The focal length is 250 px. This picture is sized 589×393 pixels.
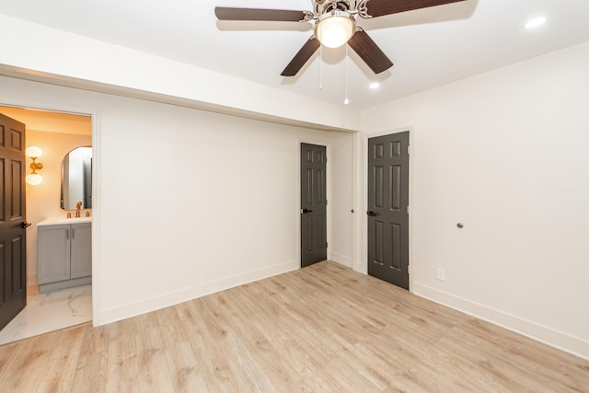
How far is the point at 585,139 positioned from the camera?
2047 mm

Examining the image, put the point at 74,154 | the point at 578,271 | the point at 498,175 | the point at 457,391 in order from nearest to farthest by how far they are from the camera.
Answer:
the point at 457,391 < the point at 578,271 < the point at 498,175 < the point at 74,154

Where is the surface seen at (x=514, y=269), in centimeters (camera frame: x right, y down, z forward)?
(219, 72, 244)

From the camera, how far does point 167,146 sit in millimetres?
2863

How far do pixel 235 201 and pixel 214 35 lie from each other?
2004 mm

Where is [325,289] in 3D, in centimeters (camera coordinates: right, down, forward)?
(42, 126, 333)

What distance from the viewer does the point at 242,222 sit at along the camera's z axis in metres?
3.50

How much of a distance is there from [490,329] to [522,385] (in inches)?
28.6

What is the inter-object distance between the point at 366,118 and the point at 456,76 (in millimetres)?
1283

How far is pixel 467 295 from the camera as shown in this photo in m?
2.76

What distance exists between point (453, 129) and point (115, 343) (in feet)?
13.5

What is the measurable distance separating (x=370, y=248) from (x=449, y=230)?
1168mm

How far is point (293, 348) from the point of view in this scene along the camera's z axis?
7.15ft

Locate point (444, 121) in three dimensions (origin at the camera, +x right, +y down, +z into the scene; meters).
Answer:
(1.78, -0.89, 2.90)

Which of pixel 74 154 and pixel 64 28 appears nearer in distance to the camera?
pixel 64 28

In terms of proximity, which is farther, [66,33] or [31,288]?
[31,288]

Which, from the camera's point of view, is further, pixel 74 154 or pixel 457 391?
pixel 74 154

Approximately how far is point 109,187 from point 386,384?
307cm

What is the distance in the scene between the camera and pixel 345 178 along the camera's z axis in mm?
4207

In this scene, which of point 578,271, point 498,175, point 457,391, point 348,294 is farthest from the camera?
point 348,294

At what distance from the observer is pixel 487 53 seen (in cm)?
222

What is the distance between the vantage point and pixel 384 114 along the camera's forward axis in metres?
3.54

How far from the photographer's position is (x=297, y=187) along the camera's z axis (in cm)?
404
